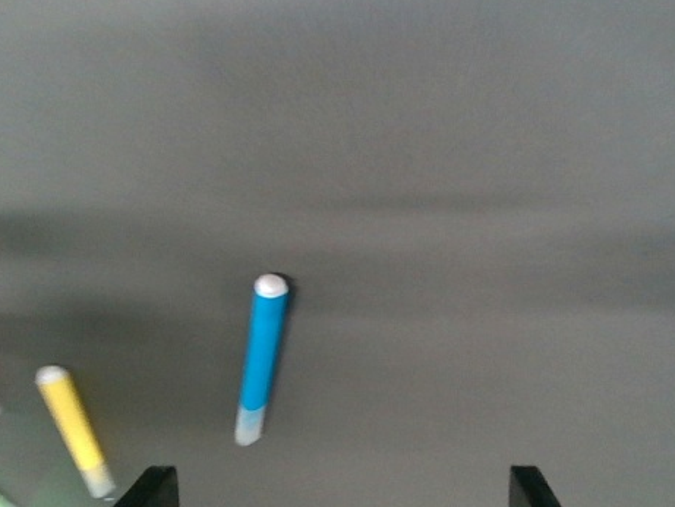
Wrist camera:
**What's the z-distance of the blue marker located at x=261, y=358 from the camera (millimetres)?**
Approximately 315 mm.

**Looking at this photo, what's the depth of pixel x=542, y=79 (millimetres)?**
It's 210 mm away.

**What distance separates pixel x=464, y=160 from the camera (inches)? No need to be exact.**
It's 9 in away.

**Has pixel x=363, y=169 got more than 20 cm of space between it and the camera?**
yes

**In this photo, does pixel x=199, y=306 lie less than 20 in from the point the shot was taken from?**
yes

